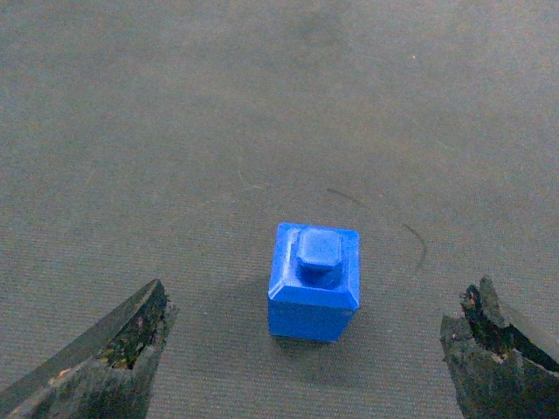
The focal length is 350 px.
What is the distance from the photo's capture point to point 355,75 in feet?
1.368

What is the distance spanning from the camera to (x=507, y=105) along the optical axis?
1.302 ft

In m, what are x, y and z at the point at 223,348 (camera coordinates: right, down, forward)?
(-0.041, 0.083, 0.225)

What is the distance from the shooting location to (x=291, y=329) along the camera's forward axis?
0.696 ft

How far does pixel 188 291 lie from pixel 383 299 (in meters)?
0.137

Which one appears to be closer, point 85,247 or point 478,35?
point 85,247

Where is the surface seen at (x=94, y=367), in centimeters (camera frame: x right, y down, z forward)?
(-3.8, 3.0, 7.0)

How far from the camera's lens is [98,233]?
10.61 inches

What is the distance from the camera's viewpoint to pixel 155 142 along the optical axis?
33.1 centimetres

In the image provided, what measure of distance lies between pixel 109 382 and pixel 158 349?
12mm

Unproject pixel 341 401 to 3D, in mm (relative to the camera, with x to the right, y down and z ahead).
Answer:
(32, 109, 211)

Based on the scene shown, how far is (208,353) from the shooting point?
223mm

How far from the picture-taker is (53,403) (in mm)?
62

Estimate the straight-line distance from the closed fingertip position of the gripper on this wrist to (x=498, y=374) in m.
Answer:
0.047

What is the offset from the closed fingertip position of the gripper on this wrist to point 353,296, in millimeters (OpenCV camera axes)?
(23, 15, 72)

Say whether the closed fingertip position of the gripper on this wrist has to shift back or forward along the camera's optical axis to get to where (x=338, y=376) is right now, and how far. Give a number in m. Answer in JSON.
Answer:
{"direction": "forward", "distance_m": 0.118}

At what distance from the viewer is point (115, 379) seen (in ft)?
0.237

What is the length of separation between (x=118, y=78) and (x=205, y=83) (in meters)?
0.097

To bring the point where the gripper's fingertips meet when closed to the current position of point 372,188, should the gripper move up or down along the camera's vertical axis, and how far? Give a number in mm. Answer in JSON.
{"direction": "up", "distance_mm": 50}

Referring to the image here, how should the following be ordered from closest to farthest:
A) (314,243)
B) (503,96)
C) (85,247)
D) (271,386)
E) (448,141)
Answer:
1. (314,243)
2. (271,386)
3. (85,247)
4. (448,141)
5. (503,96)

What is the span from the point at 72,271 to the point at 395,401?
23.3 centimetres

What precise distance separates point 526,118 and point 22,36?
0.598 metres

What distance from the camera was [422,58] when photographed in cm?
44.9

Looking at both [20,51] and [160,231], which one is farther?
[20,51]

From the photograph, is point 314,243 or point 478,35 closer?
point 314,243

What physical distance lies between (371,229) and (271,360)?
128mm

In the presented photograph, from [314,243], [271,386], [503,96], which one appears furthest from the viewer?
[503,96]
